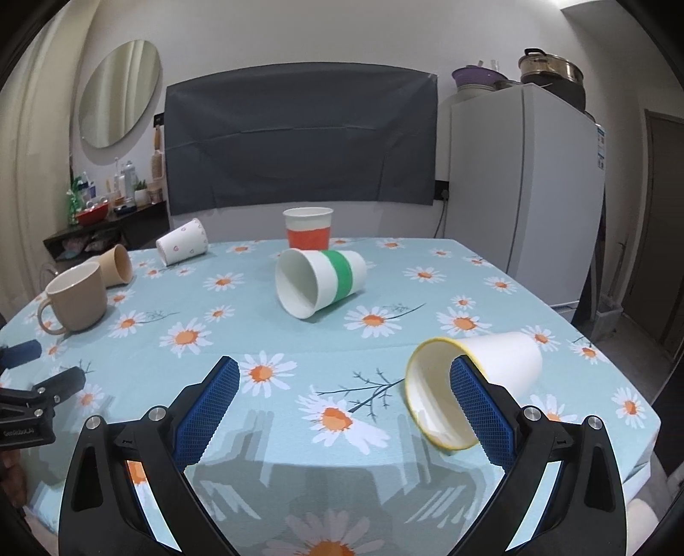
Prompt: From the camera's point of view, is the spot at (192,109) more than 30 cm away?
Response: Yes

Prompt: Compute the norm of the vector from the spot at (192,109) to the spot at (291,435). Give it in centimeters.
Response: 118.9 cm

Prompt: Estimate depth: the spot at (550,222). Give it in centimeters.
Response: 59.1 cm

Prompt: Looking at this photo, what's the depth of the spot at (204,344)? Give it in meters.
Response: 0.232 m

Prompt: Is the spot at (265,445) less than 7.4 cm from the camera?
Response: No

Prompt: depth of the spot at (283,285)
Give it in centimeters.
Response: 30.2 cm

